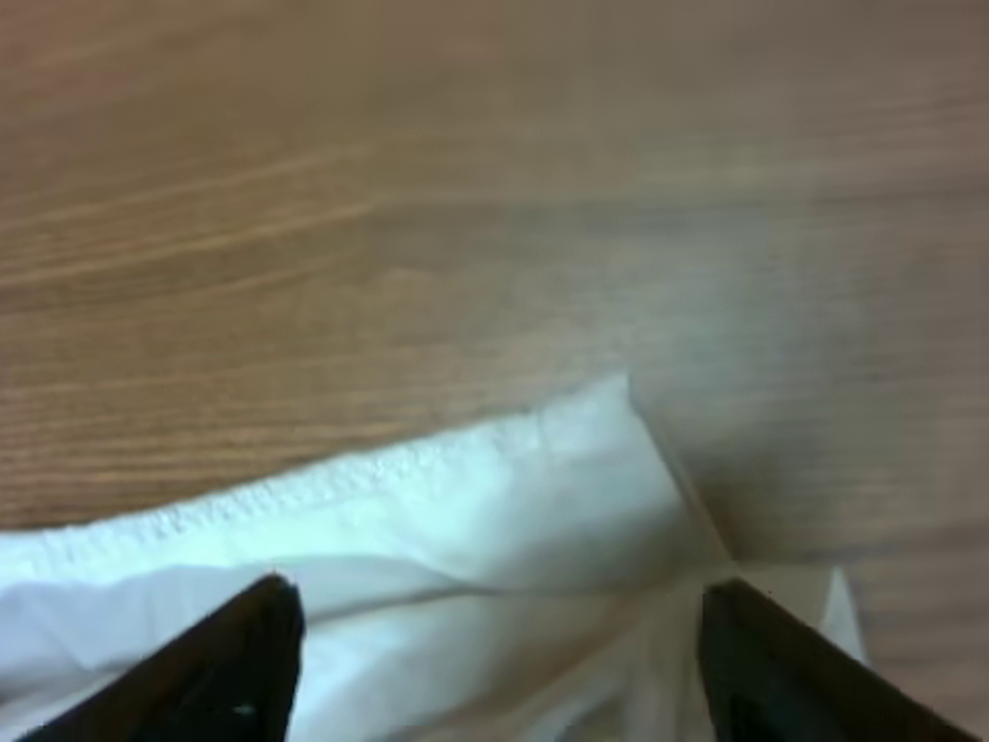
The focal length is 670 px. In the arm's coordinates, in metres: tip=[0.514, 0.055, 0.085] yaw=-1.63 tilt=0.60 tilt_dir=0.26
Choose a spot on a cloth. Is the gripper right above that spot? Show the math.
Cloth: pixel (497, 549)
Spot straight below the gripper: (566, 542)
Gap right in the picture ≈ -0.019 m
Gap up in the picture ≈ -0.002 m
Picture right, in the arm's axes = (cos(yaw), sin(yaw)) = (cos(-1.63), sin(-1.63)) = (-0.059, -0.998)
Picture up, in the arm's axes = (-sin(yaw), cos(yaw)) = (0.998, -0.059)
Move = gap right × picture right + gap up × picture up = -0.019 × (-0.059, -0.998) + (-0.002) × (0.998, -0.059) = (-0.001, 0.019) m
Goal = tip + move = (0.514, 0.055) + (-0.001, 0.019) = (0.513, 0.074) m
Length of the move = √((-0.001)² + 0.019²) = 0.019 m
Lined up (within 0.02 m)? 0.019 < 0.02, so yes
